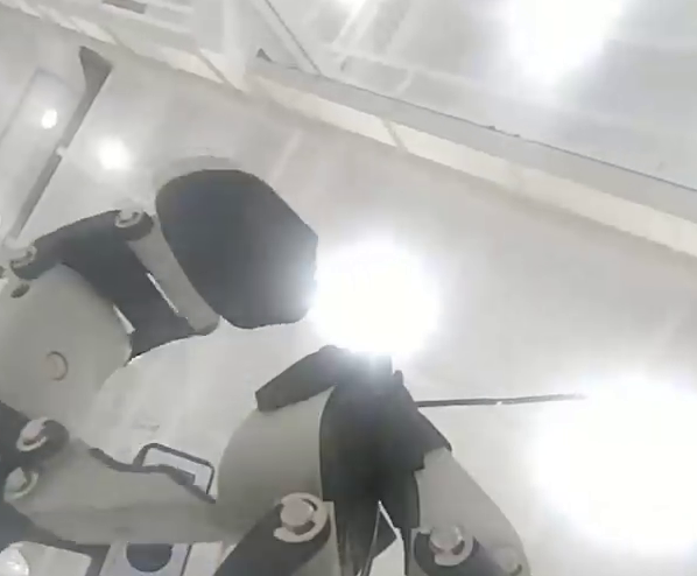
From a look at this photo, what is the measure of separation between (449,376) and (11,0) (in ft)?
19.975

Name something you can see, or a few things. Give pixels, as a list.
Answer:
- tie (498, 402)

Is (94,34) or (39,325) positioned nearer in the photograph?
(39,325)

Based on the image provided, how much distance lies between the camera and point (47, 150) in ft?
20.918

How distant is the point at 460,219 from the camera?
16.149ft

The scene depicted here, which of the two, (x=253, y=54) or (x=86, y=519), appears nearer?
(x=86, y=519)

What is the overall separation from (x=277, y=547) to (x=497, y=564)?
3.7 centimetres

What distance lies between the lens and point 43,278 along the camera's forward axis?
0.517 ft

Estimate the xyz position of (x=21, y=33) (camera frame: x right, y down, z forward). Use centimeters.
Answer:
(-343.4, -252.1, 660.1)

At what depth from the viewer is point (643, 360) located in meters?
4.029

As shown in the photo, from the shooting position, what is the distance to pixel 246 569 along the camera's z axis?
0.078m

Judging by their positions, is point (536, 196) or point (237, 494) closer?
point (237, 494)

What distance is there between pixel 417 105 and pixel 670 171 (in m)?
2.277

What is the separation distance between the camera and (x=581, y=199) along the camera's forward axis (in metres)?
4.397

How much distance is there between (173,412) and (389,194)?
290.3 cm

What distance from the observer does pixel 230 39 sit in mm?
5903

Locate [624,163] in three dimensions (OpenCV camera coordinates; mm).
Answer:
(2124, -870, 4142)

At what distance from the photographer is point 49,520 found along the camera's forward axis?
127mm
